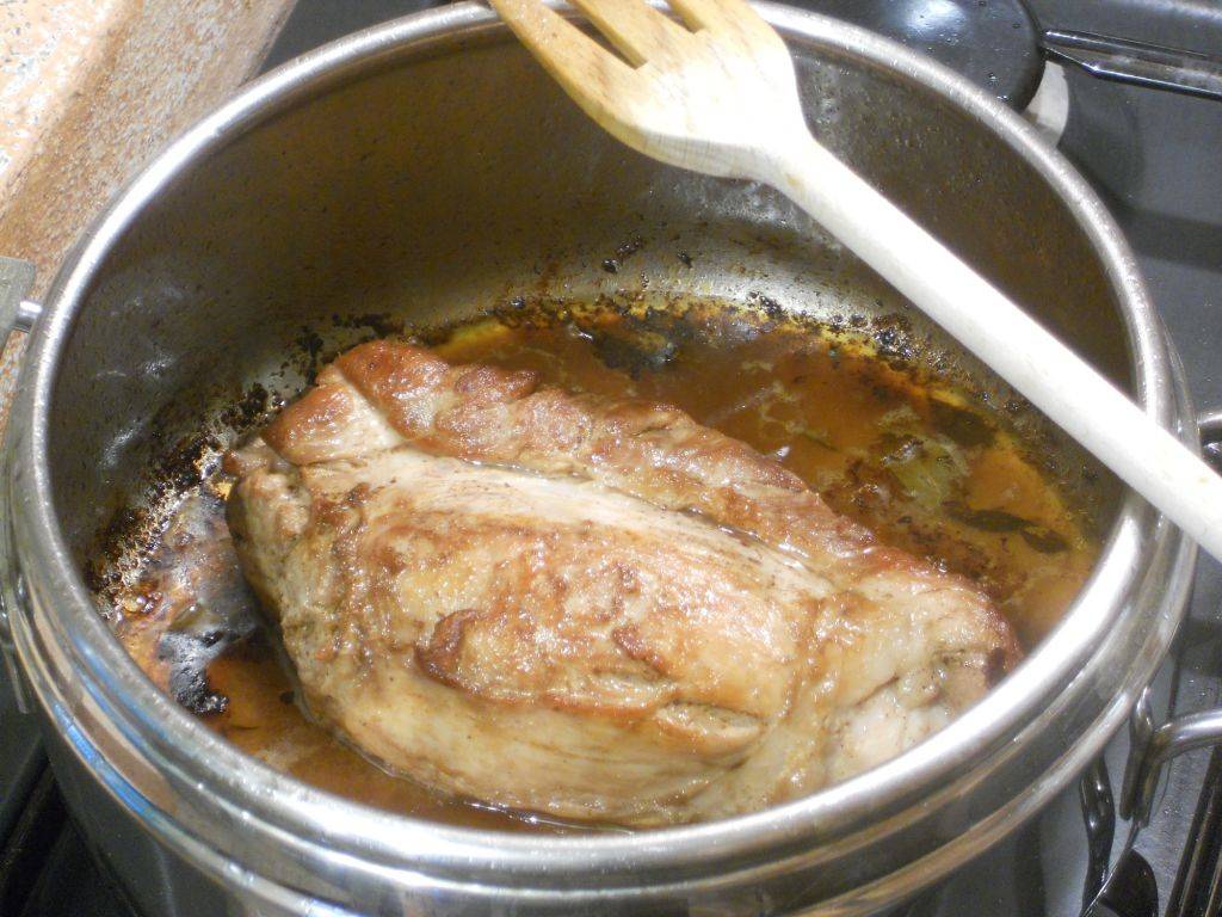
Q1. Camera distance of the point at (x=55, y=6)? No need to be exact.
A1. Approx. 528 mm.

Q2. Camera distance of the browned meat crust? No need to be exact.
A2. Approx. 415 mm.

Q3. Camera distance of the point at (x=1111, y=148)? No need to be exact.
A3. Approx. 569 mm.

Q4. Camera distance of the point at (x=365, y=631)? No need to be exact.
A4. Approx. 425 mm.

Q5. Camera distance of the point at (x=45, y=18)? No need to be exact.
A5. Approx. 525 mm.

Q6. I'm wondering how far the browned meat crust @ (x=588, y=598) is from the point at (x=55, y=6). No need to be exact.
A6. Approx. 241 mm.

Q7. how far between the point at (x=1111, y=148) and the point at (x=365, y=631)
No need to be exact.
A7. Approx. 281 mm.

